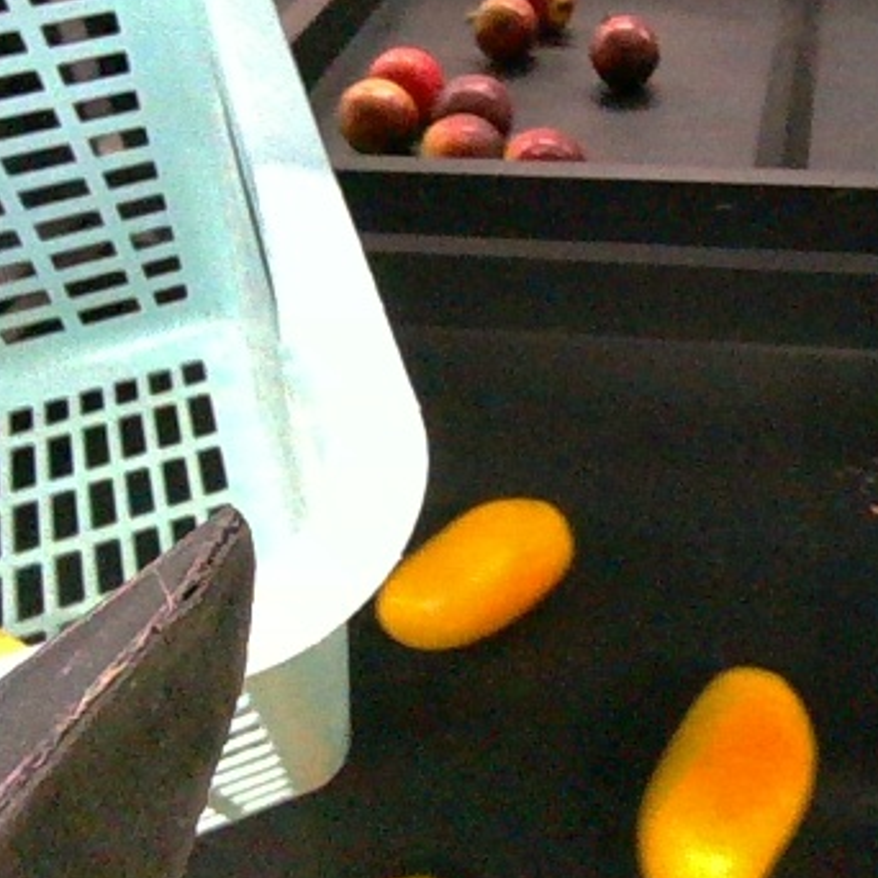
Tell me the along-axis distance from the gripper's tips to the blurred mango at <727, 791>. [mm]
Approx. 209 mm.
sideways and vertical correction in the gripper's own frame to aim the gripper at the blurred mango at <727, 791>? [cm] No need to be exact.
Move the gripper 5 cm right and 33 cm down.
